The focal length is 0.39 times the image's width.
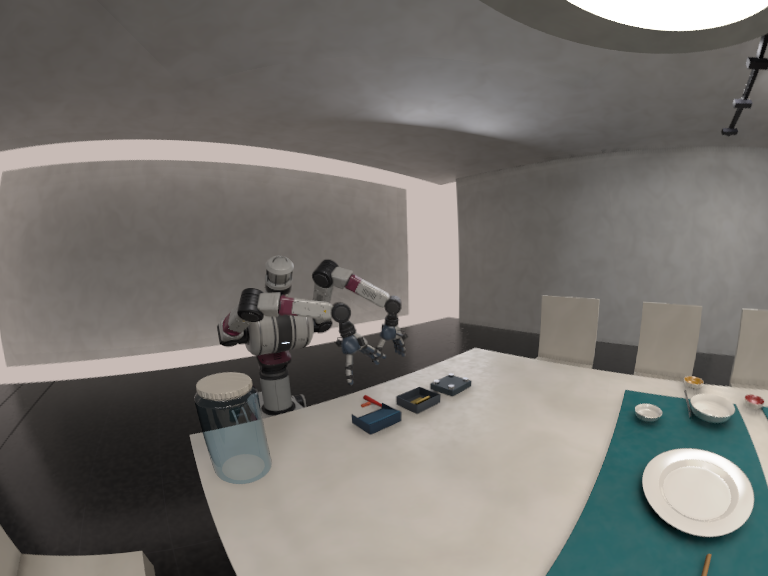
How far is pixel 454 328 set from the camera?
5905 mm

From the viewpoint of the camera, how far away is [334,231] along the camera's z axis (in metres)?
6.14

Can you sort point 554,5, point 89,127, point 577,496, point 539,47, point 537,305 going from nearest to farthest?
point 577,496, point 554,5, point 539,47, point 89,127, point 537,305

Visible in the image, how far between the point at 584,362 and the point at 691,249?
3375mm

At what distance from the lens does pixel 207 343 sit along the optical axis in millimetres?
4521

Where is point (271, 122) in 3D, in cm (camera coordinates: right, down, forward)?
(-146.6, -215.6, 324.7)

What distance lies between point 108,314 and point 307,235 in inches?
161.15

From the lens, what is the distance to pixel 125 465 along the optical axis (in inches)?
49.61

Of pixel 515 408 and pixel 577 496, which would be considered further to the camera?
pixel 515 408

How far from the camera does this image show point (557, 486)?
1.820 ft

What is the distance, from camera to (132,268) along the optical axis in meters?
3.60

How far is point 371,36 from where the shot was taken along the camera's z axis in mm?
1817

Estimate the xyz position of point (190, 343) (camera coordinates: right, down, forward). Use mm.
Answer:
(-3356, 963, 4314)

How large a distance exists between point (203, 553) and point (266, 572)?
1.09 metres

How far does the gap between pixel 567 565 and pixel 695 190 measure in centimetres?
539.9

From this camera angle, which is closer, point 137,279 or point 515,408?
point 515,408

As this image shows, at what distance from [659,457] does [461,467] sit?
0.61 meters

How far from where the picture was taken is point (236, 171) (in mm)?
4676

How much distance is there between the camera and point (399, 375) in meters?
3.45

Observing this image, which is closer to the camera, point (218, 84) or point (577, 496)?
point (577, 496)

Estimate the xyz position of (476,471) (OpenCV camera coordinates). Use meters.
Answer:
(0.257, 0.511, 0.686)

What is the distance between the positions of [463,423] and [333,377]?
2.67 metres

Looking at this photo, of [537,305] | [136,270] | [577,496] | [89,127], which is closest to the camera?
[577,496]
